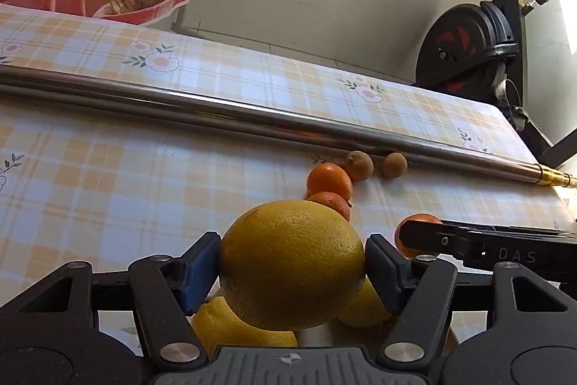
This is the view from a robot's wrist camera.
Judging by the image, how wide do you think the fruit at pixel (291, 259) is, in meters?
0.049

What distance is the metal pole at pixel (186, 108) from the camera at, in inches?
12.8

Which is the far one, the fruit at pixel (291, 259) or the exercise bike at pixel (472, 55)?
exercise bike

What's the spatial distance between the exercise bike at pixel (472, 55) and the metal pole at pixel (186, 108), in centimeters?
112.1

